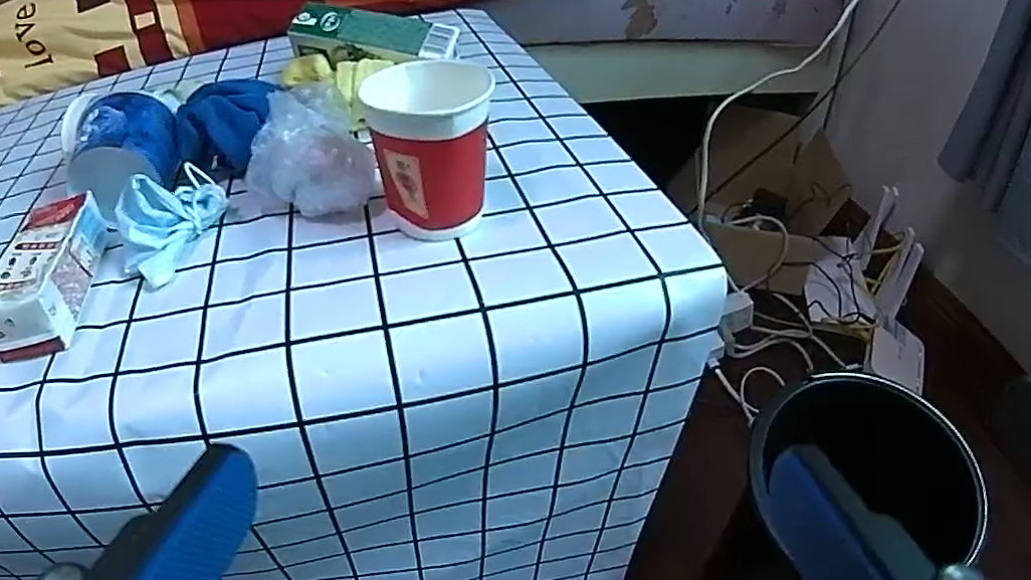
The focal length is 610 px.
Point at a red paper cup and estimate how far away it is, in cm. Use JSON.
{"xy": [430, 148], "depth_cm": 28.4}
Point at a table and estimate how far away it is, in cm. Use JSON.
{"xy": [425, 354], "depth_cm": 27.0}
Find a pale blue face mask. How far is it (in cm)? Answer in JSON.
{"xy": [164, 218], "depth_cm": 30.7}
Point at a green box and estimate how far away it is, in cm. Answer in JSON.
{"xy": [375, 34], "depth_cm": 42.2}
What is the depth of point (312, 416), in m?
0.257
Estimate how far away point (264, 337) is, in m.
0.269
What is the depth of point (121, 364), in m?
0.253
